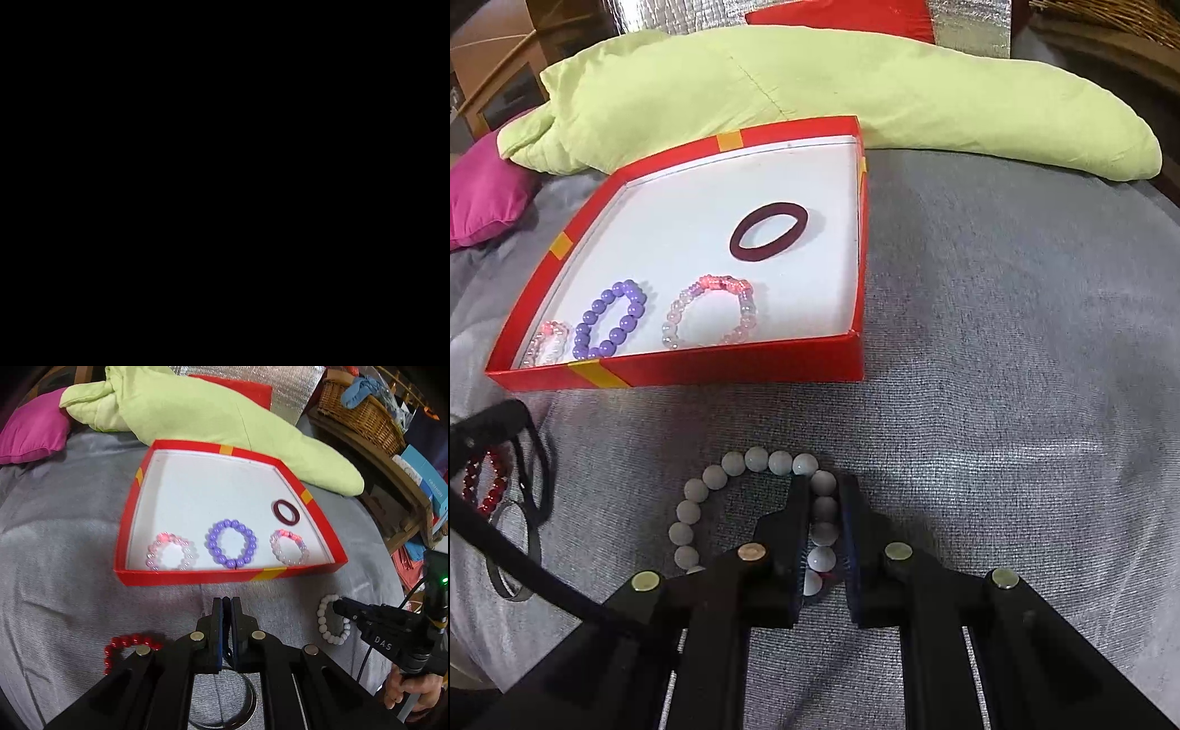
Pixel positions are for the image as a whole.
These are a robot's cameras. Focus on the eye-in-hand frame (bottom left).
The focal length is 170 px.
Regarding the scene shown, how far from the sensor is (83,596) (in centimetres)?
11.4

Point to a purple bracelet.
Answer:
(231,543)

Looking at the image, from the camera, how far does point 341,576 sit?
0.212 metres

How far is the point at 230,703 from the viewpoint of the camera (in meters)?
0.102

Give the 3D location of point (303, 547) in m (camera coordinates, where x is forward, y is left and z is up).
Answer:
(0.209, -0.105, 0.014)

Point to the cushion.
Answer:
(30, 436)

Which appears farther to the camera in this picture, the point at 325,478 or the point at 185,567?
the point at 325,478

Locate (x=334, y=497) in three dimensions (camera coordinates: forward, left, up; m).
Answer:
(0.392, -0.316, 0.172)

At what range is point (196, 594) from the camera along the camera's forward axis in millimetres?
149

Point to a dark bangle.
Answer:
(249, 702)

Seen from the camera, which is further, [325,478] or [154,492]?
[325,478]

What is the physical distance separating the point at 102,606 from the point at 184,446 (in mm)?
294

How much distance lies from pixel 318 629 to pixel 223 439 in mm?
357

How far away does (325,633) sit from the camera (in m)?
0.153

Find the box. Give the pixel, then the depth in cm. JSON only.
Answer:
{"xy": [321, 523], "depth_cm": 23.3}

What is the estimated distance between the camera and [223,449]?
288 millimetres

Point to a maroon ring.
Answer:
[286, 513]

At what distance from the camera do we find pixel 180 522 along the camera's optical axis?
185mm

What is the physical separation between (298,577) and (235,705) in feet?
0.494

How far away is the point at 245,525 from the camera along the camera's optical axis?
0.206 meters

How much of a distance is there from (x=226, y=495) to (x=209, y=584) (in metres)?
0.136

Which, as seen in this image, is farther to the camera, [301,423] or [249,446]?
[301,423]
